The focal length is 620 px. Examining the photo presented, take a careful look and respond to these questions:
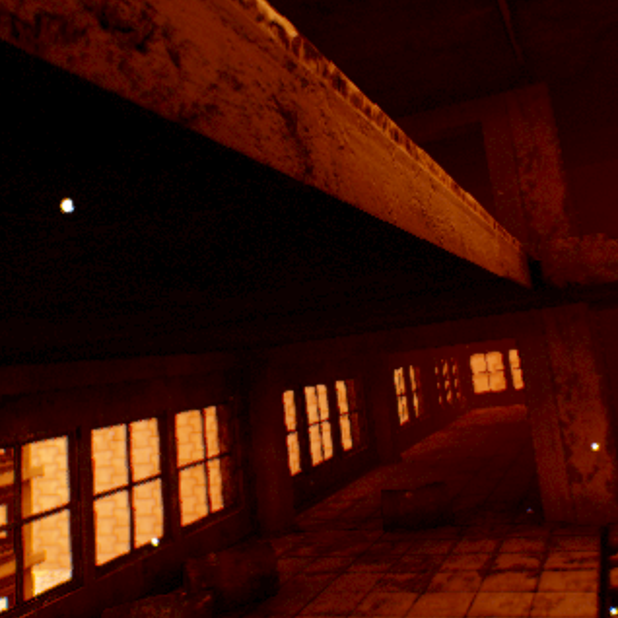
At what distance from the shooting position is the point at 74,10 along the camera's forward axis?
698mm

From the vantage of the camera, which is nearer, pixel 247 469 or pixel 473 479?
pixel 247 469

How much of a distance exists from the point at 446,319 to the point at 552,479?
238 centimetres

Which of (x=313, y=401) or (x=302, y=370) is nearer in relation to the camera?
(x=302, y=370)

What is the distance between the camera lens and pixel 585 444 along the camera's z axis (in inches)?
297

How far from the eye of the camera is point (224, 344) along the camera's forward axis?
24.2 ft

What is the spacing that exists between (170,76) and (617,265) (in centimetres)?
423

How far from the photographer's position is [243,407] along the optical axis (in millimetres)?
9747

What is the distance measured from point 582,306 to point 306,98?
23.8 ft

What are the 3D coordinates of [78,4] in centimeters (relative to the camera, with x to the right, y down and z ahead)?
(-26, -35, 70)

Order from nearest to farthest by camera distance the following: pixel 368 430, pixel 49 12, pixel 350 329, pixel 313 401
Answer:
pixel 49 12, pixel 350 329, pixel 368 430, pixel 313 401

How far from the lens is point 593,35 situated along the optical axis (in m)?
6.58

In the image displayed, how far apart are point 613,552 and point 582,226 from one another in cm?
751

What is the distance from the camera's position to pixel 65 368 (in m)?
6.73

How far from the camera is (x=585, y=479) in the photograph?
7556 millimetres

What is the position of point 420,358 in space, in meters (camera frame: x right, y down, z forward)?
(3.39, 1.38, 18.36)

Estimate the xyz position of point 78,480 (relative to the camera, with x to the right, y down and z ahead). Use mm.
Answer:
(-2297, 1703, 6990)

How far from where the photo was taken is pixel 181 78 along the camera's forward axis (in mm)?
863

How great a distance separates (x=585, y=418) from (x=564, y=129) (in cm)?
498

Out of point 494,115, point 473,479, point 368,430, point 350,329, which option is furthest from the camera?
point 368,430

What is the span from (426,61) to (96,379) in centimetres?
513

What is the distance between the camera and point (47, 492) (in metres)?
59.1
